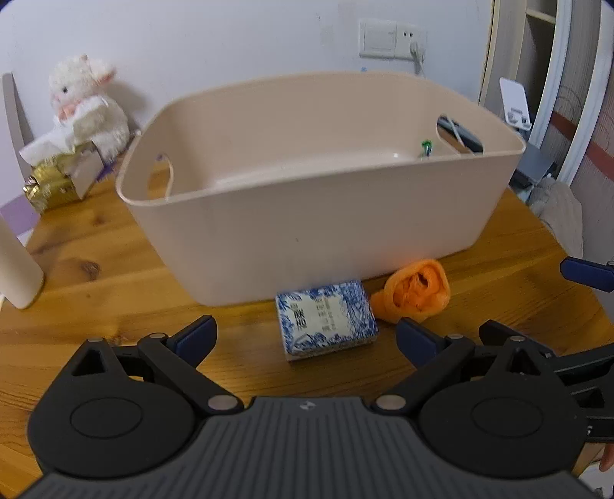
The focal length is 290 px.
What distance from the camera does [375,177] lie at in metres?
0.136

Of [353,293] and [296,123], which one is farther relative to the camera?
[296,123]

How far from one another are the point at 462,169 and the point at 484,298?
0.127m

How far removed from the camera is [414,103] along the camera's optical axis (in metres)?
0.293

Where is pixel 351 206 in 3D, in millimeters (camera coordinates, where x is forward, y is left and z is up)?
(150, -23, 24)

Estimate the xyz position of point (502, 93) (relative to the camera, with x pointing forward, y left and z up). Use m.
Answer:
(0.423, -0.407, 0.328)

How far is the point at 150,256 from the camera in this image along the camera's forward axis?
25.9cm

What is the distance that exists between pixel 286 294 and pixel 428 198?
11.5cm

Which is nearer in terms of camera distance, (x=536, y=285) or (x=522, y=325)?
(x=522, y=325)

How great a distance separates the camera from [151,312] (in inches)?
8.53

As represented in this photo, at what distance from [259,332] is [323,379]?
0.195ft

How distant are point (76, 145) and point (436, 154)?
0.532 metres

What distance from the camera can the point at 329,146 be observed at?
333 millimetres

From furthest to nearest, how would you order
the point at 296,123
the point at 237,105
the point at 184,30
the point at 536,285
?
the point at 184,30, the point at 296,123, the point at 237,105, the point at 536,285

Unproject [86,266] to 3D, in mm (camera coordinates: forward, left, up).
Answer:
(254, 251, -17)

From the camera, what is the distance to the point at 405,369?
18.0cm

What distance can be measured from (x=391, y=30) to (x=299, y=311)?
624mm

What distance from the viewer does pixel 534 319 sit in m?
0.192

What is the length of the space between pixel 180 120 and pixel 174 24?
0.340 m

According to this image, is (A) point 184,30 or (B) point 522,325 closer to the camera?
(B) point 522,325

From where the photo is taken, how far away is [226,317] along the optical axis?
214mm

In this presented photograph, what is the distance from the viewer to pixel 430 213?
17.3cm

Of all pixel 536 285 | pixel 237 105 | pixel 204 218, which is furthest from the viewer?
pixel 237 105
